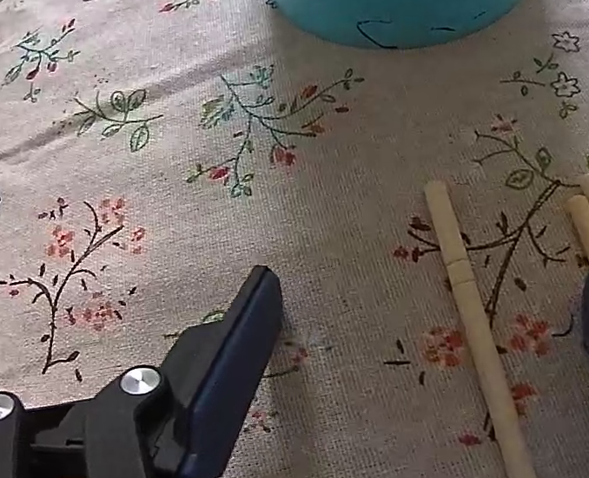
How far back from the lens is point (x=228, y=136) in inches? Just the number.
6.2
How far back from the lens is the table at (x=102, y=60) in inches? Just the number.
7.3
How far back from the lens is point (x=34, y=273) in inches? Just the number.
6.1
How far back from the lens is point (x=69, y=304) in inches? Just the number.
5.8
How far back from the lens is point (x=432, y=147) in inches? Just the number.
5.6
How far back from the lens is point (x=511, y=183) in inches? Just the number.
5.2
the camera and point (x=240, y=366) more than 3 in apart?
yes
Point (x=549, y=191) — depth in inches? Just the number.
5.0
